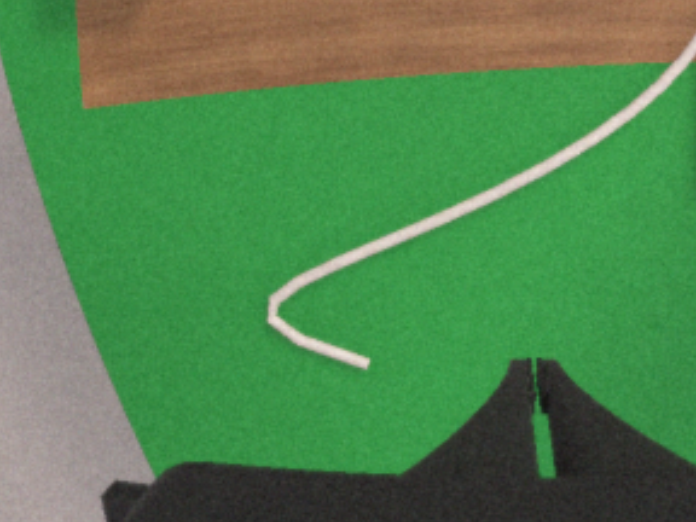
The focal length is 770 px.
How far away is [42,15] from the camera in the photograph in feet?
1.149

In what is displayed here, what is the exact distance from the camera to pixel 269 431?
37.9cm

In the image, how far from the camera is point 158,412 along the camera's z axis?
1.274 ft

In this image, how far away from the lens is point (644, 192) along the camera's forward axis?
318mm

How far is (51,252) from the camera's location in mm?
1213

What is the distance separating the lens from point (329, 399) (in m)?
0.368
